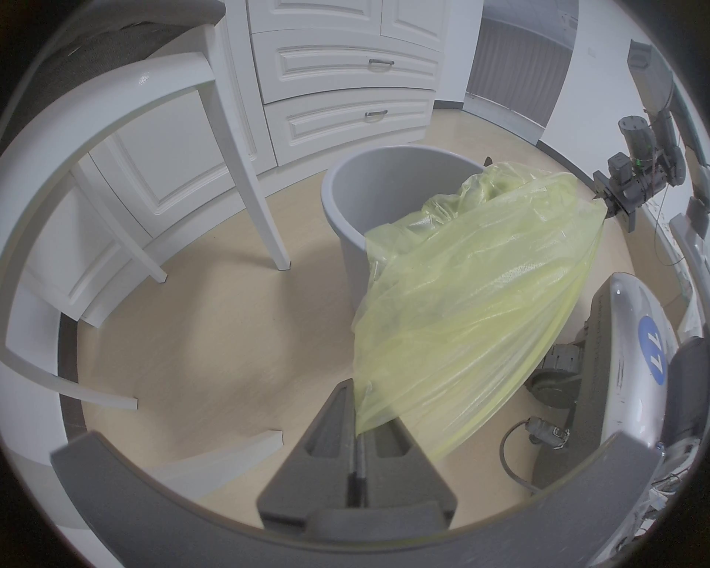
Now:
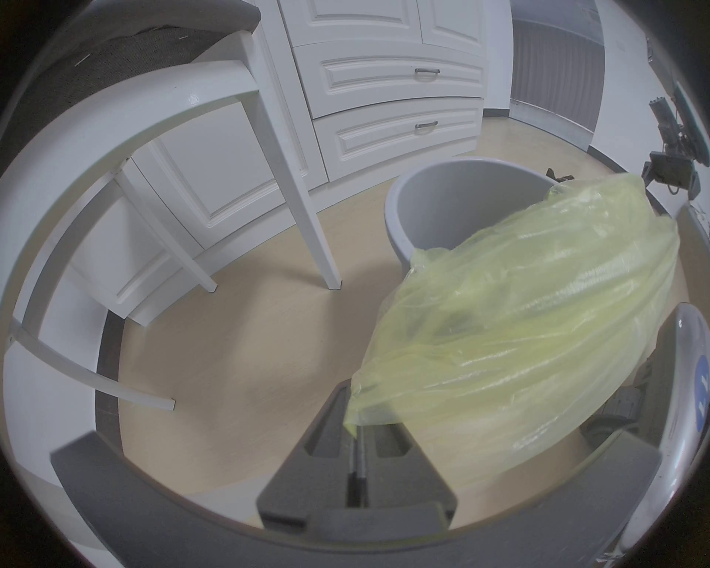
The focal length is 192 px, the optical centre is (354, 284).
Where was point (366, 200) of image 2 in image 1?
[314, 184]
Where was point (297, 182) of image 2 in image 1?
[246, 166]
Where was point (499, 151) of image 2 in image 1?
[447, 141]
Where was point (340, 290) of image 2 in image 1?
[289, 270]
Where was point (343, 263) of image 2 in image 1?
[291, 245]
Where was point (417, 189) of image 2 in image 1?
[353, 171]
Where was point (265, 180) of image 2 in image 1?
[214, 164]
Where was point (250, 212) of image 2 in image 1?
[199, 197]
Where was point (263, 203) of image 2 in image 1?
[212, 188]
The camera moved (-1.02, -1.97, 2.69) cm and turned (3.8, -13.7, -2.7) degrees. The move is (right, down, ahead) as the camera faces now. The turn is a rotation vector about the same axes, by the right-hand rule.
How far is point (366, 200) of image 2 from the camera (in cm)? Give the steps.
Match in image 1: (314, 184)
Lens distortion: too large to triangulate
Estimated depth: about 57.6 cm
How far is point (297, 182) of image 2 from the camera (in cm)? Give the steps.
Match in image 1: (246, 166)
Lens distortion: too large to triangulate
Estimated depth: about 21.4 cm
